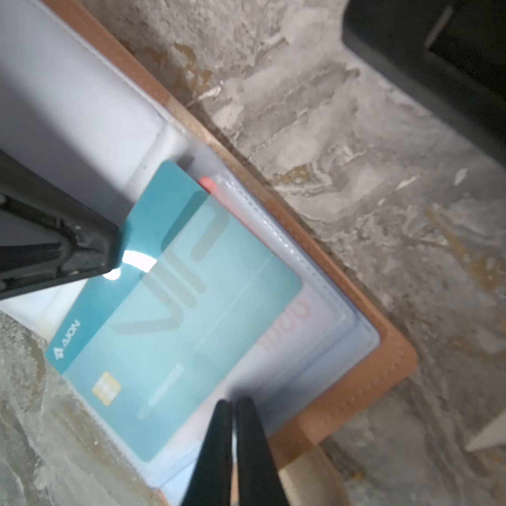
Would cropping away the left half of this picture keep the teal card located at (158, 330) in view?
No.
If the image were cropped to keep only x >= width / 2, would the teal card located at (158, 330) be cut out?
Yes.
